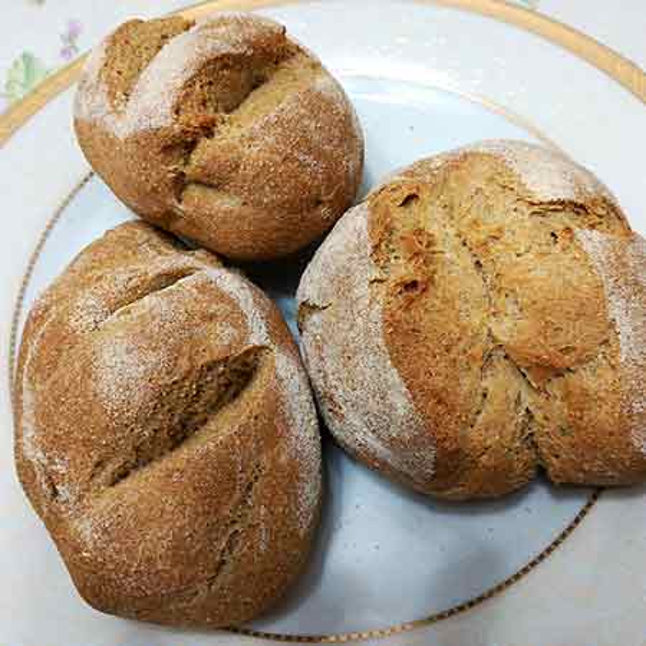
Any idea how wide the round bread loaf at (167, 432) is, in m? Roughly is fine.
0.09 m.
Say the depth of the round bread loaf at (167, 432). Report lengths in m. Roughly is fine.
0.32 m.
